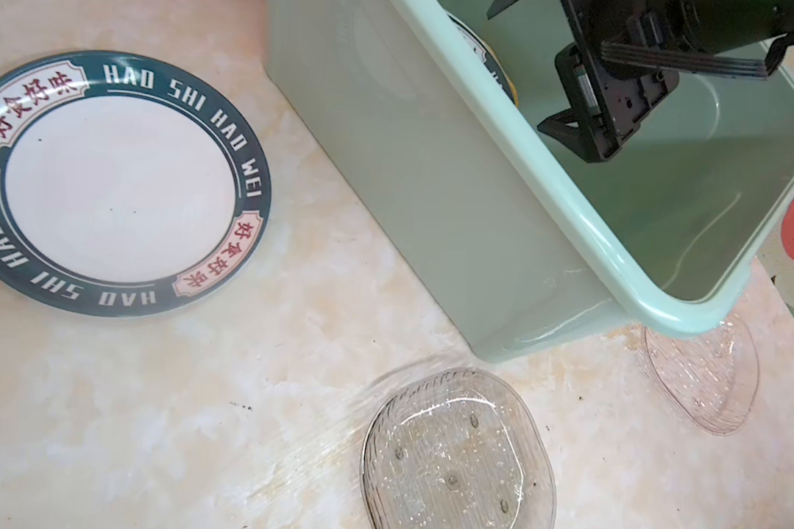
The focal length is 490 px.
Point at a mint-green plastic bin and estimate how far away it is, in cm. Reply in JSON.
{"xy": [553, 249], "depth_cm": 26.0}
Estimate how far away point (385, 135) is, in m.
0.321
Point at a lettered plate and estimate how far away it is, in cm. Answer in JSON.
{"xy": [106, 182], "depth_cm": 33.5}
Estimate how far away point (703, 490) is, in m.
0.457
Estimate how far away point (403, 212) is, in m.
0.363
